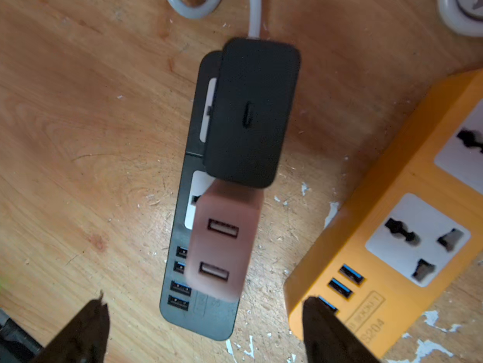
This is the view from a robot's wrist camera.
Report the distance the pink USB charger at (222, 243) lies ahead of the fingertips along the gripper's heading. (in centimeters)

1.8

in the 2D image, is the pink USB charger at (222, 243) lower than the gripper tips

no

